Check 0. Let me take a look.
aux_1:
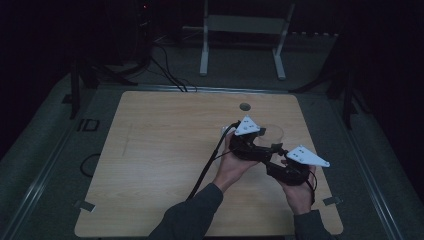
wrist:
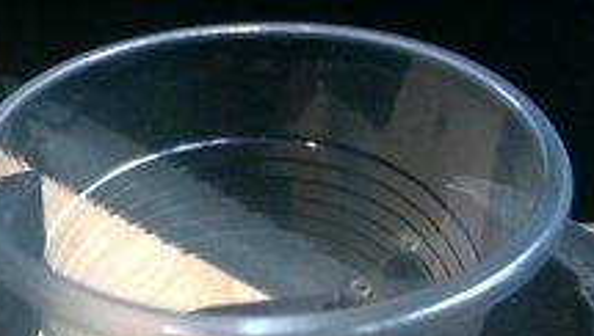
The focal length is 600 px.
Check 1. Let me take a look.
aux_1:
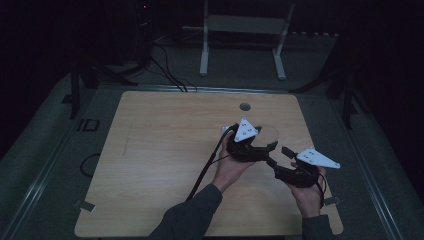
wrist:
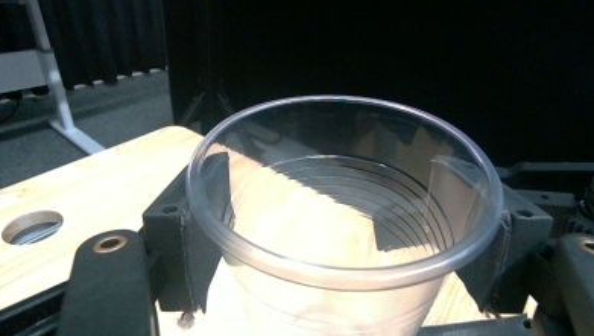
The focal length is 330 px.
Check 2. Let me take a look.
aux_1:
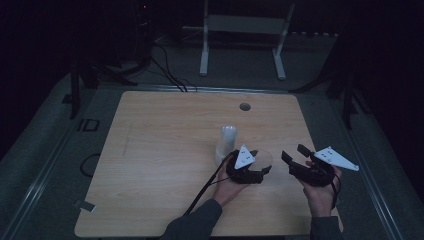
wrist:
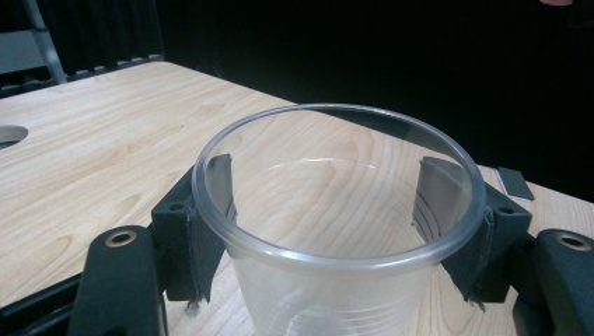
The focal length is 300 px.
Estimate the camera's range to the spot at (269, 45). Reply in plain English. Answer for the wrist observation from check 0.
The z-distance from the camera to the spot at (269, 45) is 118 millimeters.
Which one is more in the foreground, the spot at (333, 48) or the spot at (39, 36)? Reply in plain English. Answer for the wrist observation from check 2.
Of the spot at (333, 48) and the spot at (39, 36), the lower depth value goes to the spot at (333, 48).
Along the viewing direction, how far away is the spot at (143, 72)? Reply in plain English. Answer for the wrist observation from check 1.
The depth of the spot at (143, 72) is 2307 millimeters.
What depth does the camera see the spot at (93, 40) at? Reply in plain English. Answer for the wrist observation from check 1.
Looking through the camera, the spot at (93, 40) is about 1961 millimeters away.
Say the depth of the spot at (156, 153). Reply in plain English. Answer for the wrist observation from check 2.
The camera depth at the spot at (156, 153) is 275 millimeters.
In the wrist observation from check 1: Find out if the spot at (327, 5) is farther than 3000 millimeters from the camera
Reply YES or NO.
NO
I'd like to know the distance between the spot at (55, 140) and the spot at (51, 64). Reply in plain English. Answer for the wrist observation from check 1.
A straight line from the spot at (55, 140) to the spot at (51, 64) would be 341 millimeters long.
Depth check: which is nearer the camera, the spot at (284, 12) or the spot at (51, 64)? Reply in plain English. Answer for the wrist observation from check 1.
Comparing the spot at (284, 12) and the spot at (51, 64), the smaller distance from the camera belongs to the spot at (284, 12).
